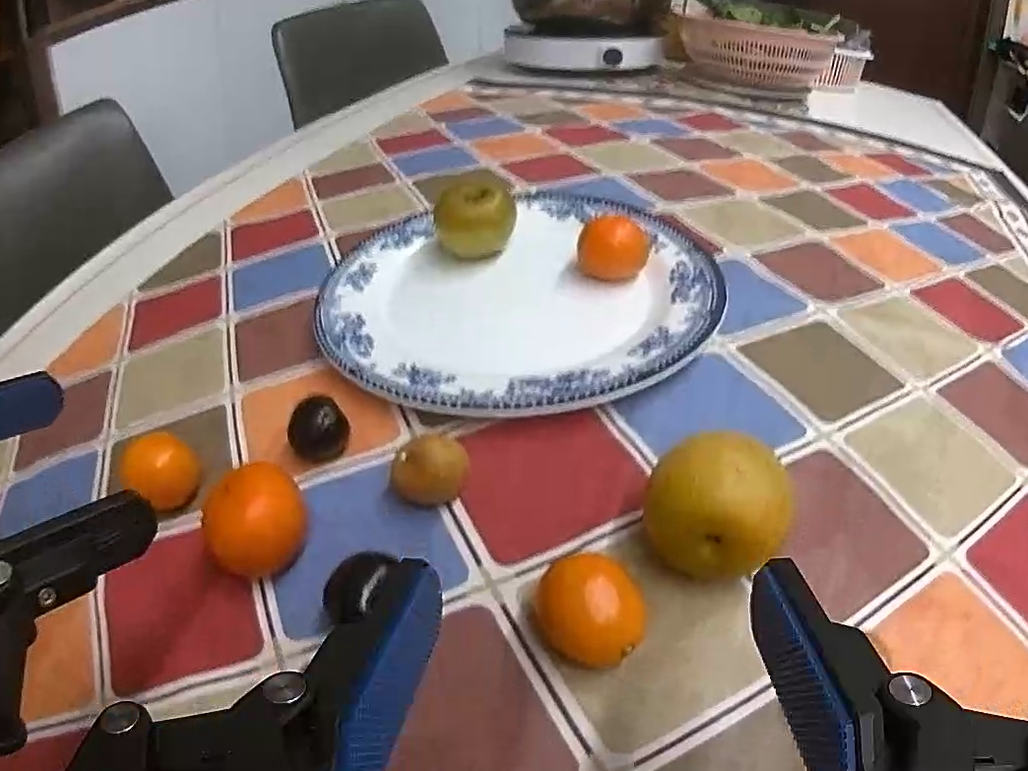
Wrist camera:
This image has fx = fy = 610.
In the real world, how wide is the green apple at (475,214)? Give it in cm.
4.6 centimeters
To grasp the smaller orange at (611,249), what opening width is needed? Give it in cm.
3.9 centimeters
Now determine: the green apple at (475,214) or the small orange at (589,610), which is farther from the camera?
the green apple
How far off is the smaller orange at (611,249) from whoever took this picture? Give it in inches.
12.4 inches
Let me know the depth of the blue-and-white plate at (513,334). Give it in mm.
290 millimeters
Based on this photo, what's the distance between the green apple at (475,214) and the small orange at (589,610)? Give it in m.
0.234 meters
